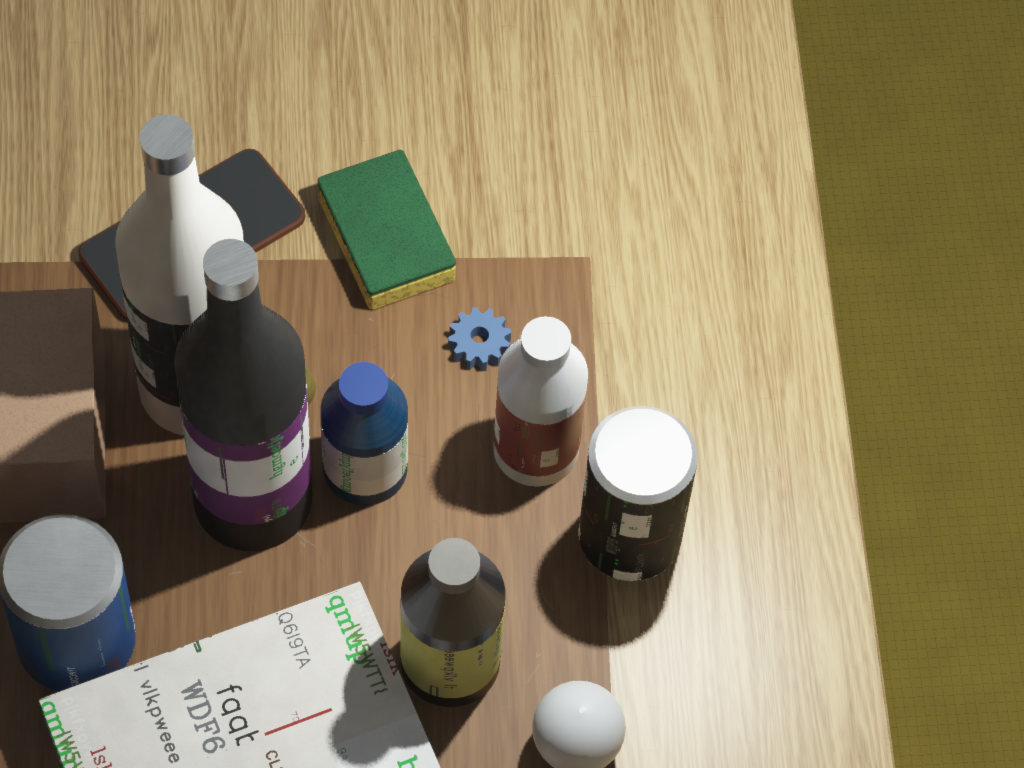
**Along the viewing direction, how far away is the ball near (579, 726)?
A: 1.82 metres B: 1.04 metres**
A

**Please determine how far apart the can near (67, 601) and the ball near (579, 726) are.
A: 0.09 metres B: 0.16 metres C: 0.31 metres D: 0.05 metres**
C

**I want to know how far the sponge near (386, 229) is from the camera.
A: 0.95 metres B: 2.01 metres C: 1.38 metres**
B

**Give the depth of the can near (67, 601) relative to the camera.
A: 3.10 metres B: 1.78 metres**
B

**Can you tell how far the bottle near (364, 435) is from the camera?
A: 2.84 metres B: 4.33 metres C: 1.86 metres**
C

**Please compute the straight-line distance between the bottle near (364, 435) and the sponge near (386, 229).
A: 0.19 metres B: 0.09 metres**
A

